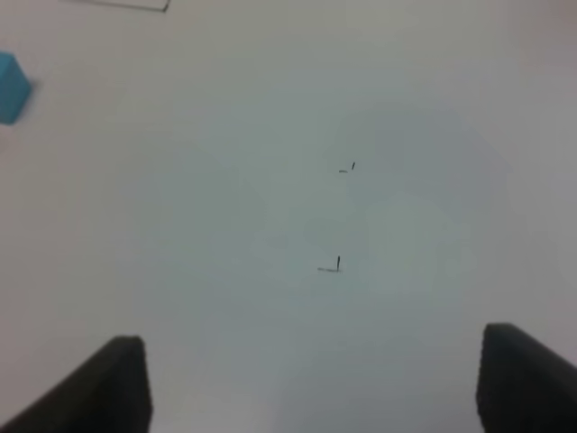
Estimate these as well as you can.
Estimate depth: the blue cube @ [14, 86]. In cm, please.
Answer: 43.3
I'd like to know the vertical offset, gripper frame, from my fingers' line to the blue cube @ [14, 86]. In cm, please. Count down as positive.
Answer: -0.1
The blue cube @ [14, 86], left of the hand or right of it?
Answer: left
